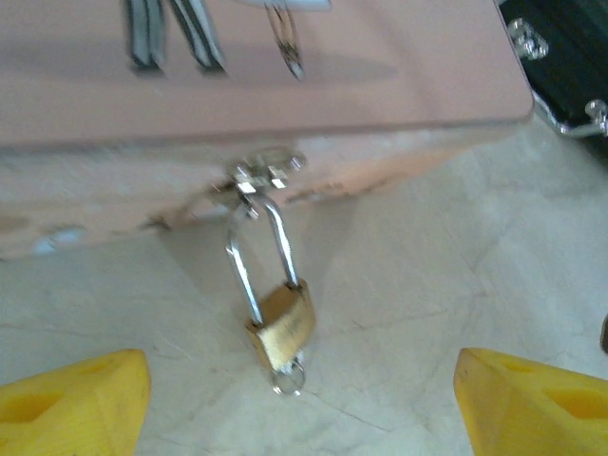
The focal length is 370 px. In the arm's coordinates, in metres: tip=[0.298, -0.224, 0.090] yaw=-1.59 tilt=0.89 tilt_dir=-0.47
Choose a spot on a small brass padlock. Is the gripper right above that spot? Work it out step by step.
Small brass padlock: pixel (280, 328)
Going straight down, the gripper lands at: (217, 363)
Gap right in the picture ≈ 0.015 m
Gap up in the picture ≈ 0.013 m
Picture right, in the arm's axes = (cos(yaw), sin(yaw)) = (cos(-1.59), sin(-1.59)) = (-0.019, -1.000)
Picture up, in the arm's axes = (-sin(yaw), cos(yaw)) = (1.000, -0.019)
Move = gap right · picture right + gap up · picture up = 0.015 · (-0.019, -1.000) + 0.013 · (1.000, -0.019) = (0.013, -0.015) m
Goal = tip + move = (0.298, -0.224) + (0.013, -0.015) = (0.311, -0.239) m
Distance to move = √(0.013² + (-0.015)²) = 0.01985 m
Lined up (within 0.02 m)? 0.01985 < 0.02, so yes
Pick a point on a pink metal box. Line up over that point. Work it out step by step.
Pink metal box: pixel (399, 76)
Going straight down, the gripper lands at: (217, 363)
Gap right in the picture ≈ 0.025 m
Gap up in the picture ≈ 0.087 m
Picture right, in the arm's axes = (cos(yaw), sin(yaw)) = (cos(-1.59), sin(-1.59)) = (-0.019, -1.000)
Picture up, in the arm's axes = (-sin(yaw), cos(yaw)) = (1.000, -0.019)
Move = gap right · picture right + gap up · picture up = 0.025 · (-0.019, -1.000) + 0.087 · (1.000, -0.019) = (0.087, -0.027) m
Goal = tip + move = (0.298, -0.224) + (0.087, -0.027) = (0.385, -0.251) m
Distance to move = √(0.087² + (-0.027)²) = 0.091 m
Lined up already (within 0.02 m)? 0.091 ≥ 0.02, so no
